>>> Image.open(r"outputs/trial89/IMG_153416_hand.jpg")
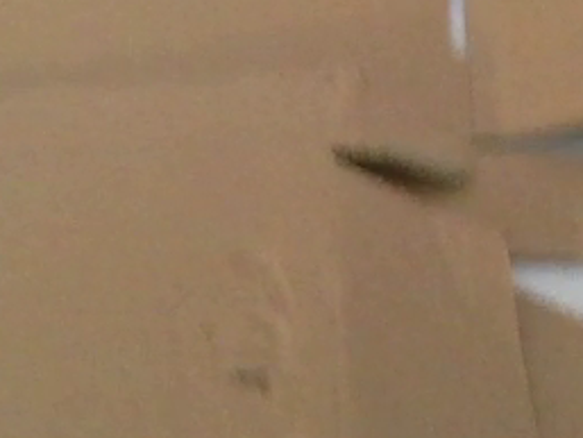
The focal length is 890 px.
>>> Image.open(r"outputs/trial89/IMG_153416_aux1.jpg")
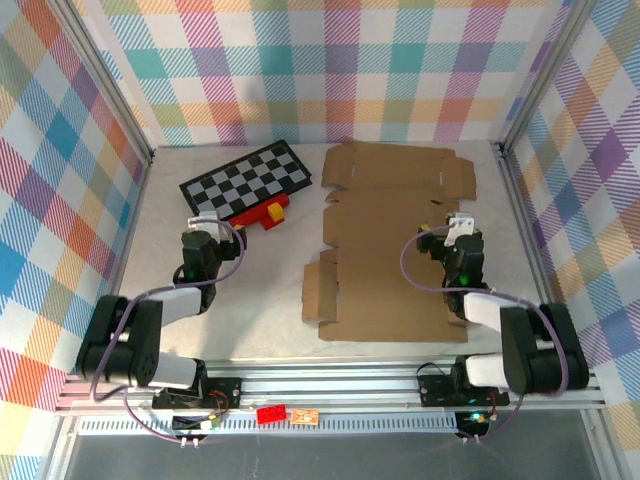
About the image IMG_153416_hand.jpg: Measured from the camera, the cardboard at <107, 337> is 22.2 centimetres away.
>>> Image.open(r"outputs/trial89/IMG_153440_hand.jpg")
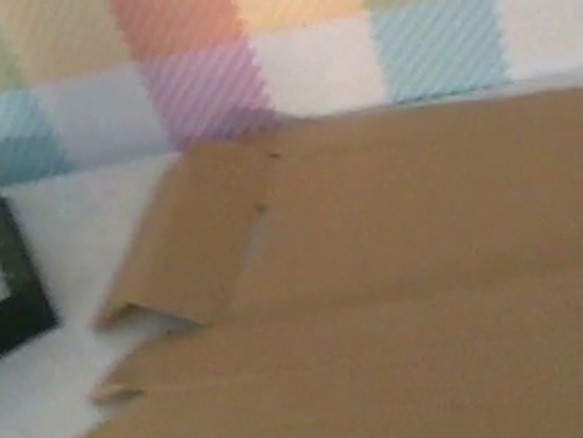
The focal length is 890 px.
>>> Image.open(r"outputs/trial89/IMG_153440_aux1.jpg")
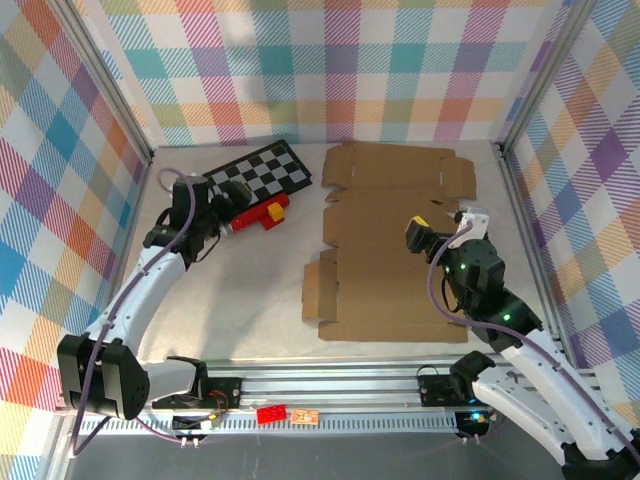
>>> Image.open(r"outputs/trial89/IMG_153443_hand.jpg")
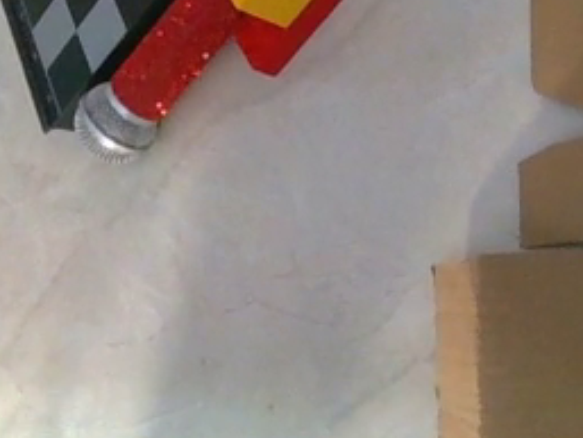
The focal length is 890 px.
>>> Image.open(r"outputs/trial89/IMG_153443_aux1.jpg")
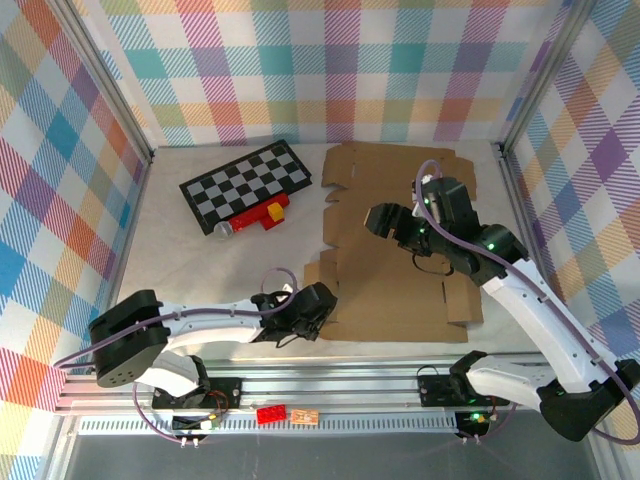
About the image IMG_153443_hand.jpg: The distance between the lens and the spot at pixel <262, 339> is 50.0 centimetres.
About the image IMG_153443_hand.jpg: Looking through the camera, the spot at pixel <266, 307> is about 50.1 centimetres away.
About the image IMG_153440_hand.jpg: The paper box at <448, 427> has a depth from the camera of 43.6 centimetres.
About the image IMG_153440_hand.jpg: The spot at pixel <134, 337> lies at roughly 55.4 centimetres from the camera.
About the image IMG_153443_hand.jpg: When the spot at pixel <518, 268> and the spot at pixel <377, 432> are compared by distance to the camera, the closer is the spot at pixel <518, 268>.
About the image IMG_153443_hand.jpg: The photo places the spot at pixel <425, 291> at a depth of 43.0 centimetres.
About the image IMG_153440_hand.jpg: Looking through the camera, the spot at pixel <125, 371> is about 52.9 centimetres away.
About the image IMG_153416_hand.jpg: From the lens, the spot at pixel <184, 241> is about 24.0 centimetres away.
